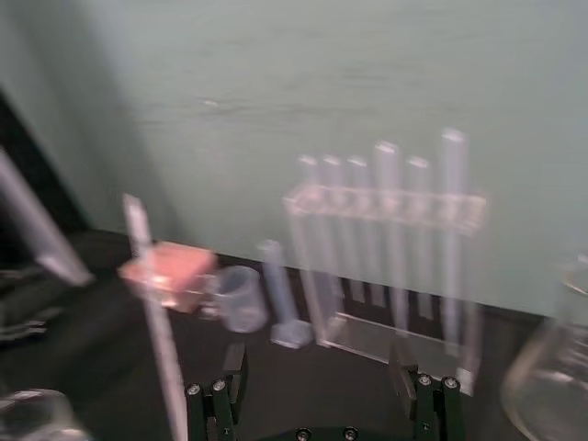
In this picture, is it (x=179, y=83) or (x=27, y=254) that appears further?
(x=27, y=254)

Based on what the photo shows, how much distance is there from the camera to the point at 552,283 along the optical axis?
2.044 feet

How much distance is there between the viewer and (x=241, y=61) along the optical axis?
70.8 cm

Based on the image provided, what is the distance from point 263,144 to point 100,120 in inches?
23.45

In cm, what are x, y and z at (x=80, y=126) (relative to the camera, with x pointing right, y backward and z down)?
(-69.1, -114.2, -31.9)

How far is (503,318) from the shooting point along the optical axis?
0.391 m

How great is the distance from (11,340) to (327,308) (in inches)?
13.43

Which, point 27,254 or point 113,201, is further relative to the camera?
point 113,201

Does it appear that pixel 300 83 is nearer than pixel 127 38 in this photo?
Yes

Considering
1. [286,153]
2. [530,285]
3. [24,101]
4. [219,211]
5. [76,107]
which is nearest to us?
[530,285]

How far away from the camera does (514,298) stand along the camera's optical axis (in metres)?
0.680

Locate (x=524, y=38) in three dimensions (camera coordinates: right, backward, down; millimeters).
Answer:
(295, -467, -245)

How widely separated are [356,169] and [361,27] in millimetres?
249

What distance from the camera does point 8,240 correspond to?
1002mm

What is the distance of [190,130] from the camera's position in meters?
0.889

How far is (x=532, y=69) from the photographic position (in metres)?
0.479

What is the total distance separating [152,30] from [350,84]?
476 mm

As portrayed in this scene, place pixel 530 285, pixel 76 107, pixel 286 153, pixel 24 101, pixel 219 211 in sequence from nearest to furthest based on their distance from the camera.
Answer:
pixel 530 285
pixel 286 153
pixel 219 211
pixel 76 107
pixel 24 101

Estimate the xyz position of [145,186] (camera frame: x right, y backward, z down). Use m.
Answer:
(-0.482, -1.144, -0.125)

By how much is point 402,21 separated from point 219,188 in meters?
0.598

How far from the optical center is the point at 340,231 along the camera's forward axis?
0.774 m

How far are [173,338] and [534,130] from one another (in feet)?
1.902

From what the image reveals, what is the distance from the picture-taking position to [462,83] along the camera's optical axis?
20.97 inches
